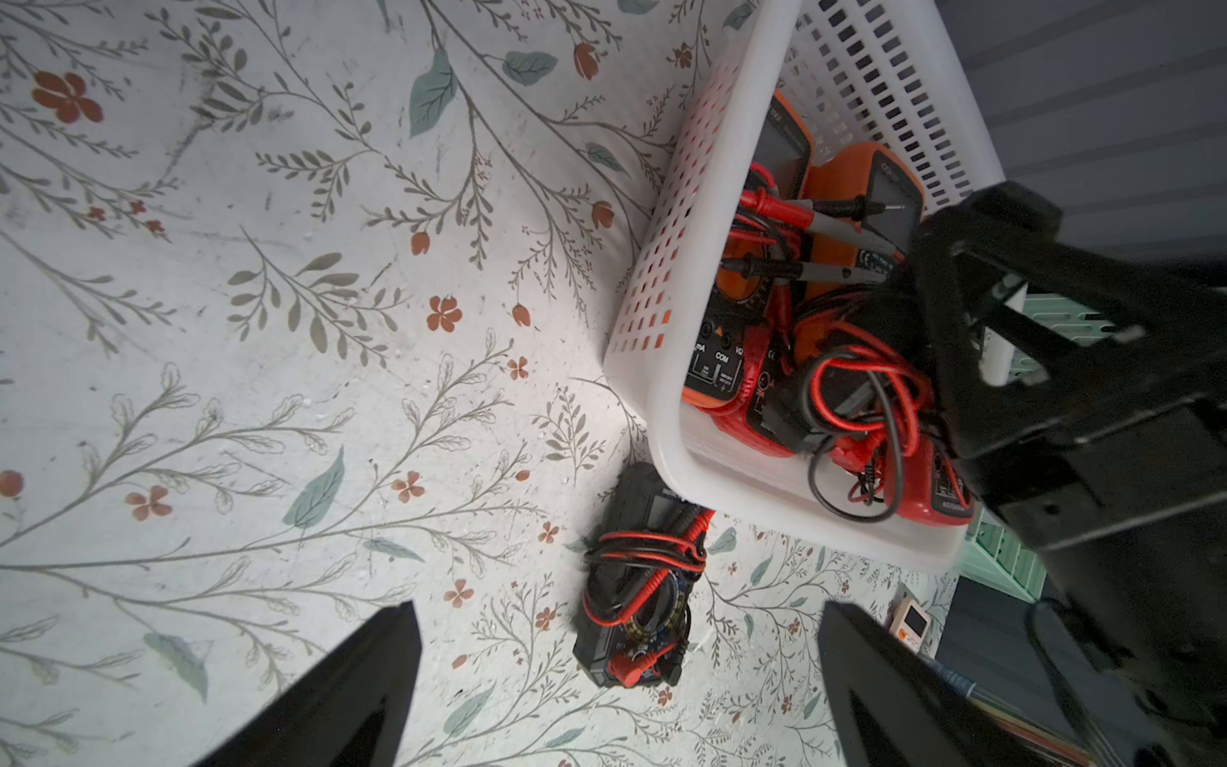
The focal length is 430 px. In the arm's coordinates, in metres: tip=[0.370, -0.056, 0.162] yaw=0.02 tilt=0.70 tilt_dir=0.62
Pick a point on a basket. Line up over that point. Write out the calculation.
Basket: at (703, 220)
Going straight down, the gripper lands at: (444, 467)
Error right in the image ≈ 0.068 m
Error up in the image ≈ 0.101 m
Image right, in the arm's axes = (cos(yaw), sin(yaw)) = (cos(0.02), sin(0.02)) = (1.000, 0.020)
Image up, in the arm's axes = (-sin(yaw), cos(yaw)) = (-0.020, 1.000)
Move = error right × image right + error up × image up = 0.068 × (1.000, 0.020) + 0.101 × (-0.020, 1.000) = (0.066, 0.102) m
Target = tip + move = (0.370, -0.056) + (0.066, 0.102) = (0.436, 0.046) m
Length of the move = √(0.066² + 0.102²) = 0.121 m
Already lined up (within 0.02 m)? 0.121 ≥ 0.02, so no
